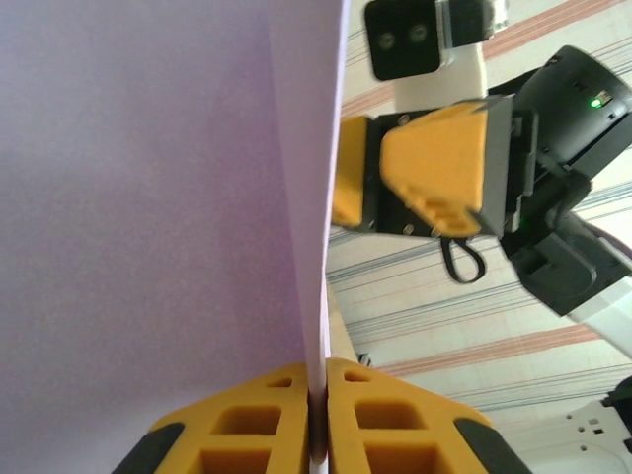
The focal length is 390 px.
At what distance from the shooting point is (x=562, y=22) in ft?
1.927

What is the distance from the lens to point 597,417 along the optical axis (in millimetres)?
388

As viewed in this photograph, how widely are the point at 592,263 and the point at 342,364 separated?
0.249 metres

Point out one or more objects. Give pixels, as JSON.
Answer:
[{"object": "paper plane", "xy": [148, 197]}]

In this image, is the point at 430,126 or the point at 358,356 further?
the point at 358,356

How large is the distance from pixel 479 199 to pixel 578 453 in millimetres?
401

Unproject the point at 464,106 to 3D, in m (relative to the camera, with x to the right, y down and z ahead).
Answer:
(0.055, -0.046, 0.137)

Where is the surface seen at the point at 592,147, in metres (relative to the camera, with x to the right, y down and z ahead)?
(0.170, -0.052, 0.230)

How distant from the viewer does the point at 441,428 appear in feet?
0.199

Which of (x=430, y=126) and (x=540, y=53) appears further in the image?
(x=540, y=53)

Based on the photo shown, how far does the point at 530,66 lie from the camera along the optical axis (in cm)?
61.3

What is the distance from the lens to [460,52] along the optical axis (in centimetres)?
19.4

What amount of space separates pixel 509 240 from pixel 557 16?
530 mm

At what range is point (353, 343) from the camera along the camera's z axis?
801 mm

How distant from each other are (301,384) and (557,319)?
2.455 ft

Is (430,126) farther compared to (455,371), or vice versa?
(455,371)

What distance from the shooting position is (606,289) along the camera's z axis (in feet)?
0.869

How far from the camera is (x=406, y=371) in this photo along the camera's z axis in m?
0.787
